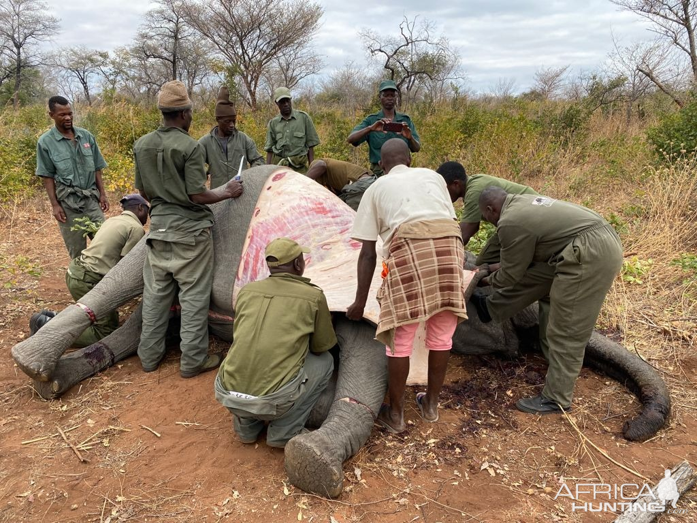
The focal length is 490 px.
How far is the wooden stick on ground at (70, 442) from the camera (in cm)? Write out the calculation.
Edges: (56, 427), (87, 463)
True size ≈ 26.8 cm
Size in the image = √((87 − 56)² + (463 − 427)²) = 48 px
Depth = focal length × true size ÷ size in the image = 490 × 26.8 ÷ 48 = 273.6 cm
